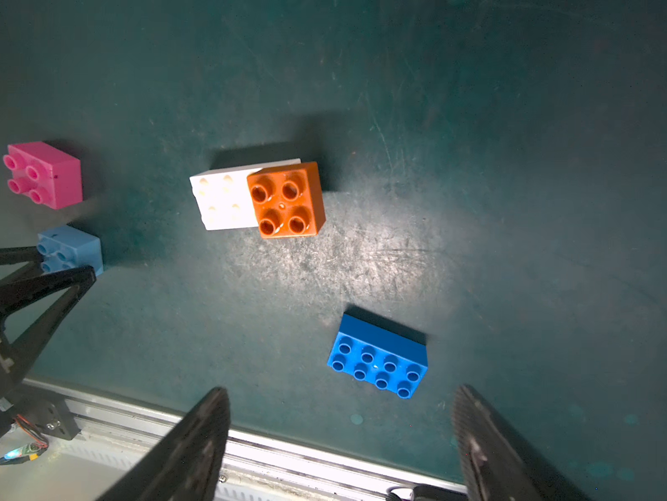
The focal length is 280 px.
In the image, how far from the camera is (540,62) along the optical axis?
13.1 cm

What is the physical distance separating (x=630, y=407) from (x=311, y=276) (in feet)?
0.758

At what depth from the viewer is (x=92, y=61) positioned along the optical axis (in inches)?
6.87

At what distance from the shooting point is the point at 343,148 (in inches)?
6.44

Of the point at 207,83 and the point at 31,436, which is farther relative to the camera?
the point at 31,436

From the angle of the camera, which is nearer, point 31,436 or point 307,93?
point 307,93

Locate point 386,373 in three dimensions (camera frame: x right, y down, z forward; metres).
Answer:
(0.037, 0.080, 0.198)

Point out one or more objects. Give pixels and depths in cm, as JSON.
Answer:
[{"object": "orange square brick", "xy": [286, 199], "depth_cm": 13.6}, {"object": "white oblong brick", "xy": [219, 202], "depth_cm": 16.9}, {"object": "blue oblong brick", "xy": [378, 355], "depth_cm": 19.3}]

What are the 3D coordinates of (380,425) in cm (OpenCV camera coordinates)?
(4.1, 14.3, 24.8)

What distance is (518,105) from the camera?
0.455 feet

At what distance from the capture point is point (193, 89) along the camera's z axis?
16.8cm

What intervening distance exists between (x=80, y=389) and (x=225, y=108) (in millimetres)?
370

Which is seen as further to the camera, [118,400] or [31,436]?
[31,436]

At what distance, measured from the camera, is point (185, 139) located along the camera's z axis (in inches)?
7.17

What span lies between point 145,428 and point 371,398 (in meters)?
0.284

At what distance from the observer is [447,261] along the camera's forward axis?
177 millimetres

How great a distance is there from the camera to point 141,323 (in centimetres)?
26.2

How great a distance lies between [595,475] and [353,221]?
264 mm
